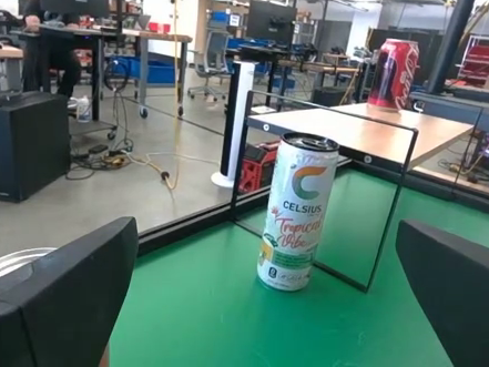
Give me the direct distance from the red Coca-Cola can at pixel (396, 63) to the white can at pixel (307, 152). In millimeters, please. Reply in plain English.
Straight-line distance, the red Coca-Cola can at pixel (396, 63) to the white can at pixel (307, 152): 421 mm.
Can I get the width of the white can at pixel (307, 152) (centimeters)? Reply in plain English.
In reality, the white can at pixel (307, 152) is 5.1 cm wide.
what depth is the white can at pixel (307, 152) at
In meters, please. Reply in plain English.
The camera is separated from the white can at pixel (307, 152) by 0.313 m.
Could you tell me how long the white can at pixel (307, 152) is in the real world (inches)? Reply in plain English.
The physical length of the white can at pixel (307, 152) comes to roughly 6.3 in.
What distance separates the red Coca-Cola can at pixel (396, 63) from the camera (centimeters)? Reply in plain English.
Along the camera's viewing axis, the red Coca-Cola can at pixel (396, 63) is 62.8 cm out.
